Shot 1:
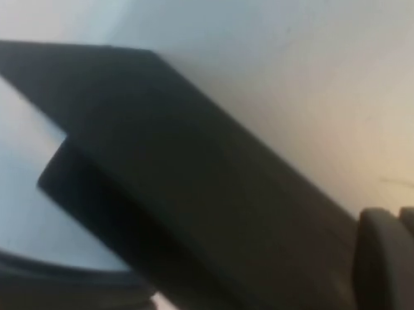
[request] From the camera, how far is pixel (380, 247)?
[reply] Approximately 9.9 cm.
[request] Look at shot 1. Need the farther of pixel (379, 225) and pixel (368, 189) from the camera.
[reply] Pixel (368, 189), I'd say.
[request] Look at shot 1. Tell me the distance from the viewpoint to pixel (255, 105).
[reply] Pixel (255, 105) sits about 21.0 cm away.
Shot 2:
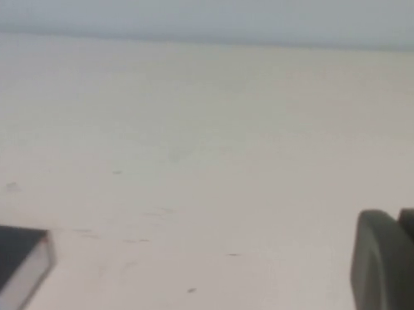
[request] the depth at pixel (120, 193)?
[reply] Around 48.3 cm.
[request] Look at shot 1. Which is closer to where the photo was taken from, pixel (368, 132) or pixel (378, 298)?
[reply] Pixel (378, 298) is nearer.
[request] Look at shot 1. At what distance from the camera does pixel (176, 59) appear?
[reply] Depth: 22.1 cm.
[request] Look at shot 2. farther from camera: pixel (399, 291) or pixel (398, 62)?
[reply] Pixel (398, 62), it's more distant.
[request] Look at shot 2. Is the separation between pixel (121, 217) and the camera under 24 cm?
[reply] no
